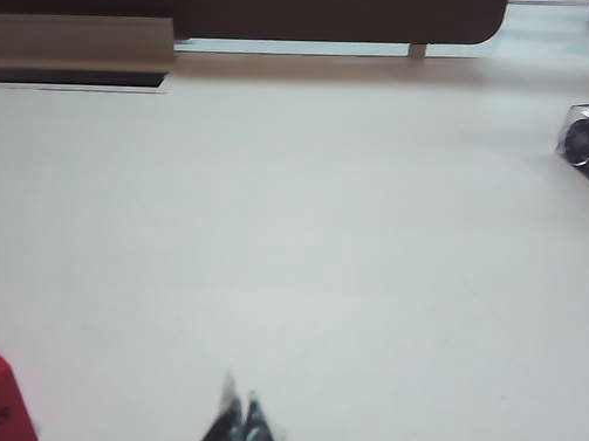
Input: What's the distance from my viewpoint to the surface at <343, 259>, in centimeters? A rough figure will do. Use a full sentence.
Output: The camera is separated from the surface at <343, 259> by 36 centimetres.
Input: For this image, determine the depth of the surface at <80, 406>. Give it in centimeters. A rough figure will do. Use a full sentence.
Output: The camera sees the surface at <80, 406> at a depth of 26 centimetres.
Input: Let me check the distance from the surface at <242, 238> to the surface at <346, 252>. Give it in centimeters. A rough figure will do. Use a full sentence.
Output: The actual distance between the surface at <242, 238> and the surface at <346, 252> is close to 7 centimetres.
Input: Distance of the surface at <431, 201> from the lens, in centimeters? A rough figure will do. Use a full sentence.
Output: The surface at <431, 201> lies at roughly 42 centimetres from the camera.
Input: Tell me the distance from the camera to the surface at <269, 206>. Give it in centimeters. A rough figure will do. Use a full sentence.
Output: From the viewpoint of this photo, the surface at <269, 206> is 41 centimetres away.
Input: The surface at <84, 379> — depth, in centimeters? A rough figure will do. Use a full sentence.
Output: From the viewpoint of this photo, the surface at <84, 379> is 27 centimetres away.
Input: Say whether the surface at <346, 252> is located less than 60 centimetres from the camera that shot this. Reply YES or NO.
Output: YES
